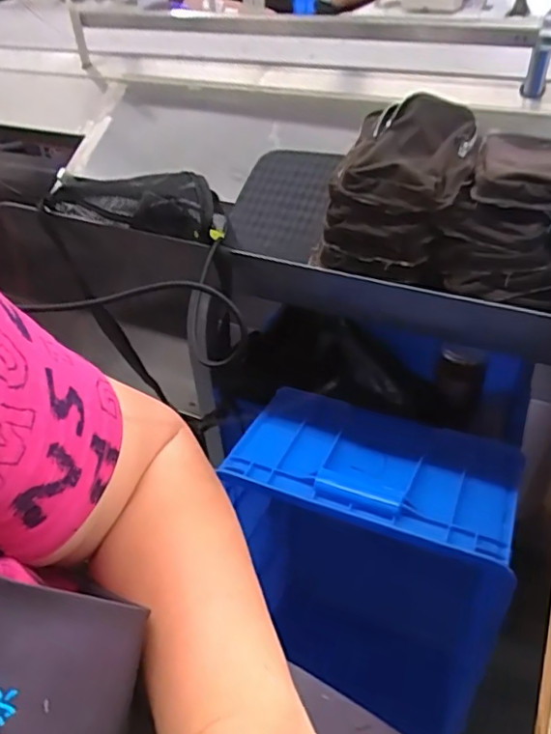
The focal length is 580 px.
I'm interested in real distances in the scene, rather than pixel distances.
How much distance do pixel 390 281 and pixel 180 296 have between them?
71.4 cm

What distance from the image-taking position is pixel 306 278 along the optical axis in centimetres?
64.6

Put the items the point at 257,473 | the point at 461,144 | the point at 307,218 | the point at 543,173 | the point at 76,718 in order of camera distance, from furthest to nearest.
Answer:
the point at 307,218
the point at 257,473
the point at 461,144
the point at 543,173
the point at 76,718

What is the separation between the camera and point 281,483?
691 mm

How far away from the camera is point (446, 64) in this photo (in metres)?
0.890

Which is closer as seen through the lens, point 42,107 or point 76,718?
point 76,718

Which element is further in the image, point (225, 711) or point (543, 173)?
point (543, 173)

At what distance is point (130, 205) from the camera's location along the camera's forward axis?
2.306ft

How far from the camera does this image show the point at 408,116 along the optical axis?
598 millimetres

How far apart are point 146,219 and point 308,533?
0.421 metres

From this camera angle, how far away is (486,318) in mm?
580

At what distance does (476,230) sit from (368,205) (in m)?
0.106

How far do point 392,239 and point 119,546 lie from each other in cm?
40.0

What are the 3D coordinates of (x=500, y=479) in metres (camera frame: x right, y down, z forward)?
(0.270, 0.135, 0.698)

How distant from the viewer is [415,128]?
23.85 inches

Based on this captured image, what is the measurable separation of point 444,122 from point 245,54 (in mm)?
601

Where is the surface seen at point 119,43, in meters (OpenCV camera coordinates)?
(-0.299, -0.619, 1.111)

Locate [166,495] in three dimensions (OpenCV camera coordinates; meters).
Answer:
(-0.062, 0.074, 0.332)

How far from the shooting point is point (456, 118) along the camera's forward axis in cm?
58.9

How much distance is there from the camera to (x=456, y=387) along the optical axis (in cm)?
99.5

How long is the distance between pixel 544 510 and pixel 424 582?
0.301 m

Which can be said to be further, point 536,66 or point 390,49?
point 390,49

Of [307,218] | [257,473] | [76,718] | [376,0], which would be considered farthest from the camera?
[376,0]
